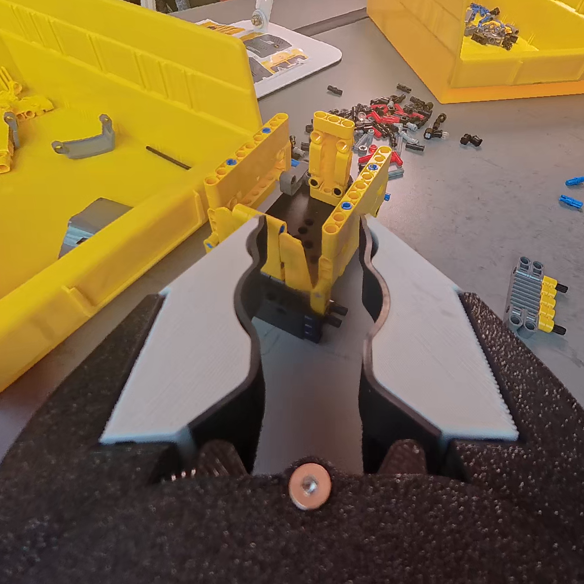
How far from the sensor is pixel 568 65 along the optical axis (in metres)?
0.304

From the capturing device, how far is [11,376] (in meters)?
0.169

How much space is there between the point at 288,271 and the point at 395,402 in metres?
0.108

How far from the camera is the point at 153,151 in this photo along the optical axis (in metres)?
0.293

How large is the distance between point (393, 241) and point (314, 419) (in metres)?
0.104

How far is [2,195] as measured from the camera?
266 mm

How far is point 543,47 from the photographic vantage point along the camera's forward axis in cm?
40.6

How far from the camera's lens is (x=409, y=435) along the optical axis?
2.77 inches

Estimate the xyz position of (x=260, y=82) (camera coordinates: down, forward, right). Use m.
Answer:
(-0.220, 0.362, -0.031)

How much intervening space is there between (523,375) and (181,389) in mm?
68

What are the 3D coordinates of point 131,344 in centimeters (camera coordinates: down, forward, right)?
(1.1, 8.4, -3.4)

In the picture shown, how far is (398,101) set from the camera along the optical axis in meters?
0.342

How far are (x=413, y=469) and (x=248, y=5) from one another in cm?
64.0

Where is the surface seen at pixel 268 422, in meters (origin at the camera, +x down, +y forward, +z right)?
(0.061, 0.180, -0.009)

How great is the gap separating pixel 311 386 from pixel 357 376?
2.4 centimetres

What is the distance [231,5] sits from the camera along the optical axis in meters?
0.503

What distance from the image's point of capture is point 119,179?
0.277 m
